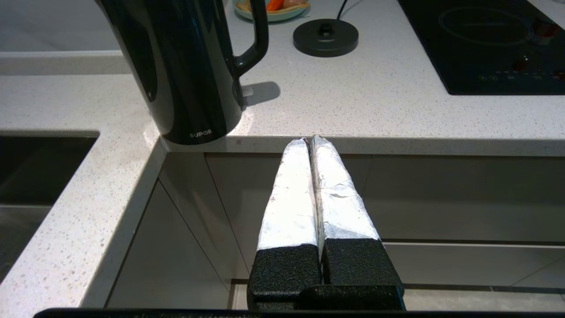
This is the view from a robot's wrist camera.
Give the depth of the surface at 193,109 relative to the camera.
Answer: 383 millimetres
Give the depth of the surface at 239,221 relative to the camera.
Answer: 702 millimetres
What's the distance to the surface at 540,149 from the camera position?
Answer: 441 millimetres
Given the surface at 96,65 and the surface at 195,227, return the one closer to the camera.
Answer: The surface at 96,65
Depth reading at the surface at 397,95?
Answer: 499 millimetres
Any idea how far the surface at 239,221 is from the surface at 193,109?
Answer: 385 millimetres
